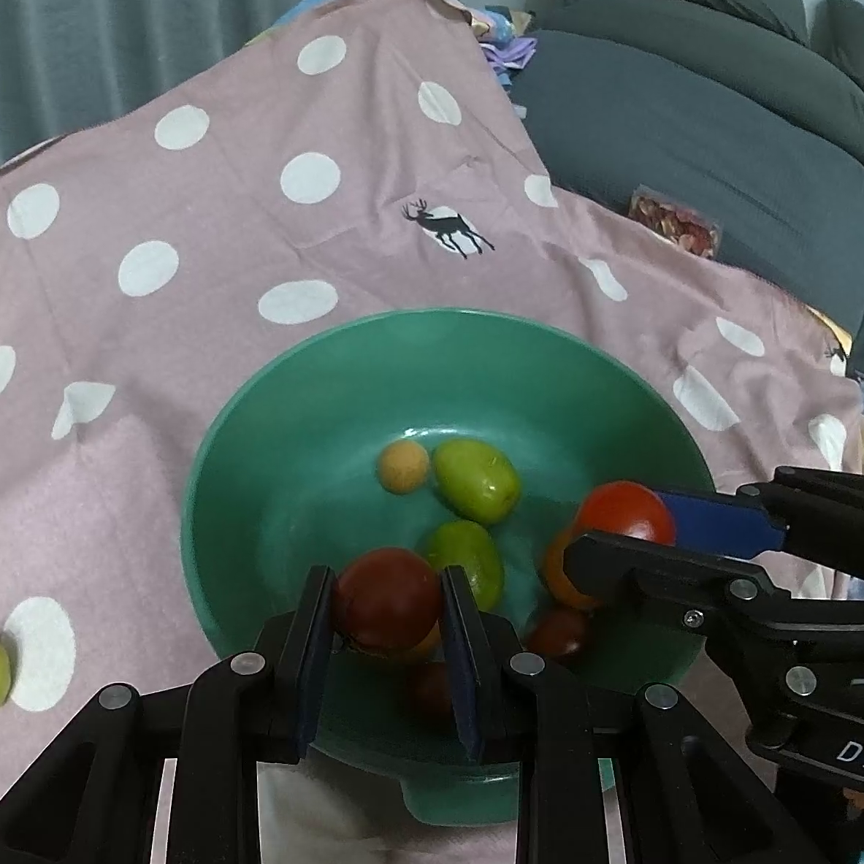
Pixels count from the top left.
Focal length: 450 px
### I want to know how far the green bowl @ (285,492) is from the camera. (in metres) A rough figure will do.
Looks like 0.22m.

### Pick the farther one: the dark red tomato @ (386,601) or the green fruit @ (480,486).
My answer is the green fruit.

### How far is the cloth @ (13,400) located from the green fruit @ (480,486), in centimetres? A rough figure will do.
Close to 41cm.

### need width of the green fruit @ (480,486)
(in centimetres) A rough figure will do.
Approximately 5cm.

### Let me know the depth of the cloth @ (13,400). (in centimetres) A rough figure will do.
The depth is 31cm.

